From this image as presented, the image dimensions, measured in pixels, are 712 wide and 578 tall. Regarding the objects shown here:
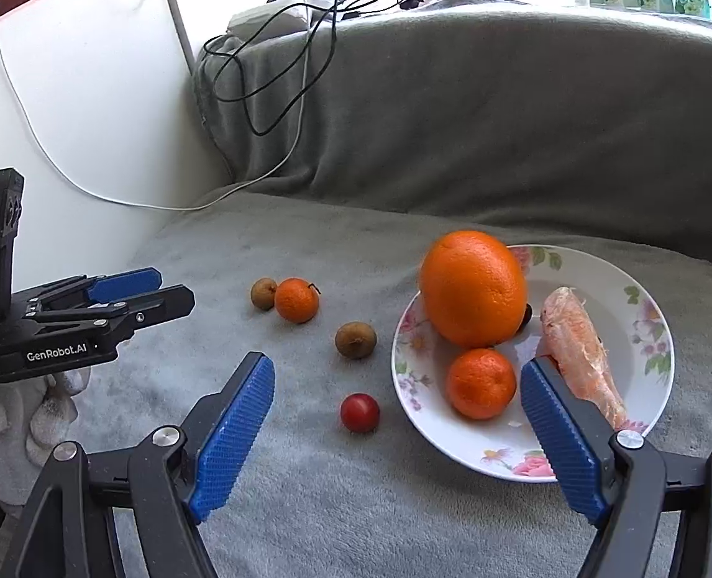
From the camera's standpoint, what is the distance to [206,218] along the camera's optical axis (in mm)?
485

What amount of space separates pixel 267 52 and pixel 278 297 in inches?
11.43

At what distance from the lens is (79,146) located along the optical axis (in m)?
0.364

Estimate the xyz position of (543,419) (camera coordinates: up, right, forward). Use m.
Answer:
(-0.036, 0.049, 0.090)

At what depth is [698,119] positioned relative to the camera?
18.5cm

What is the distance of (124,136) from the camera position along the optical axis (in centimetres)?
41.4

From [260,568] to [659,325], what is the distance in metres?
0.283

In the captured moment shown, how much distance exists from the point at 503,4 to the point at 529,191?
7.23 inches

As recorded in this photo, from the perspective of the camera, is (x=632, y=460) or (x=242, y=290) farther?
(x=242, y=290)

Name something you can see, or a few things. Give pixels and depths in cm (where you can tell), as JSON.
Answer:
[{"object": "loose mandarin", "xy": [297, 300], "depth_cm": 29.8}, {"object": "white wall", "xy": [50, 116]}, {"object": "brown fruit", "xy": [356, 339], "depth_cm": 26.2}, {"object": "floral plate", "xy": [516, 465], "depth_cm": 16.6}, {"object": "small mandarin", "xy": [481, 383], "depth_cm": 19.5}, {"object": "red cherry tomato", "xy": [360, 413], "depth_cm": 22.3}]

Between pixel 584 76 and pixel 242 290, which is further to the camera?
pixel 242 290

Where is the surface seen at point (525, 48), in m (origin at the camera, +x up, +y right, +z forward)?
(0.191, 0.132, 0.238)

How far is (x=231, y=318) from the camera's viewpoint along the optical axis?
1.109ft

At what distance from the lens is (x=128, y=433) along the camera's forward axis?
26.3 cm

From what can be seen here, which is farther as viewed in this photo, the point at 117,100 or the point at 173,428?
the point at 117,100

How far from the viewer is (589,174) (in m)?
0.279

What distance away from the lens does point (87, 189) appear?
39.2 cm

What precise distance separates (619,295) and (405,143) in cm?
25.1
